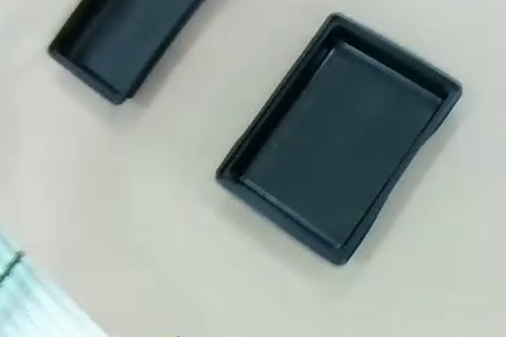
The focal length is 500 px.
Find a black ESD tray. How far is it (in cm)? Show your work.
Position in the image: (318, 162)
Opposite edges: (277, 223), (397, 47)
Size in the image = √((397 − 277)² + (223 − 47)²) = 213 px
Real size ≈ 18.6 cm
Distance from the camera = focal length × real size / size in the image = 500 × 18.6 / 213 = 43.7 cm
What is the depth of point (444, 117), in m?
0.400
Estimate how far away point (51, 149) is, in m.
0.504
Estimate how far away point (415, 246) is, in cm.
42.3
